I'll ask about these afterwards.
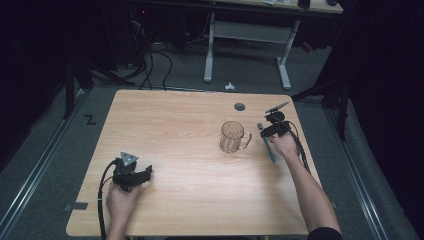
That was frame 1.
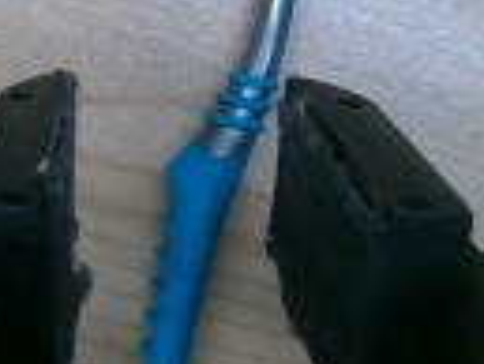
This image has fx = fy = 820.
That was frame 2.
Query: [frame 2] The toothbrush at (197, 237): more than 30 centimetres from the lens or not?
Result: No
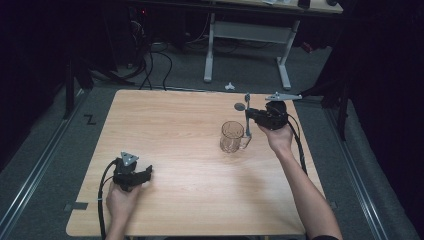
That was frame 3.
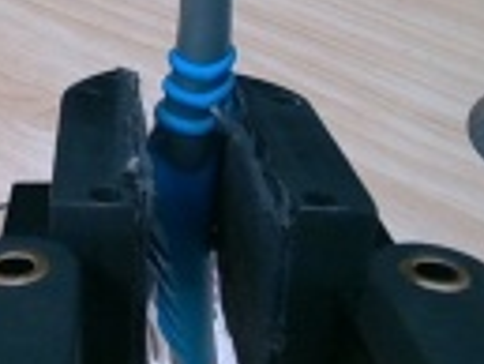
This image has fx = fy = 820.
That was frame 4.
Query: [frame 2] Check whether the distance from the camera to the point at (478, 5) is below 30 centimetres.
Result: Yes
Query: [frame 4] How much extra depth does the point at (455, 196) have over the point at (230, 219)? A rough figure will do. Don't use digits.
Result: Twenty-two centimetres
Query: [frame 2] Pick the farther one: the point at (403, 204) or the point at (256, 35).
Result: The point at (256, 35)
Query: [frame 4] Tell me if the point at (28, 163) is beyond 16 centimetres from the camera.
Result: Yes
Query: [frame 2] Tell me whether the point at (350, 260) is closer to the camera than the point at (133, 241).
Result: Yes
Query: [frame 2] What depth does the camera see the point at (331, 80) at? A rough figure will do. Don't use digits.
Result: Fourteen centimetres
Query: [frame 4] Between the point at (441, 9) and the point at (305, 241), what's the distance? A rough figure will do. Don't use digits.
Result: Thirty-two centimetres
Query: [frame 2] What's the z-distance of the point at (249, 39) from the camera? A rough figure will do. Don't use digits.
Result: Thirteen centimetres
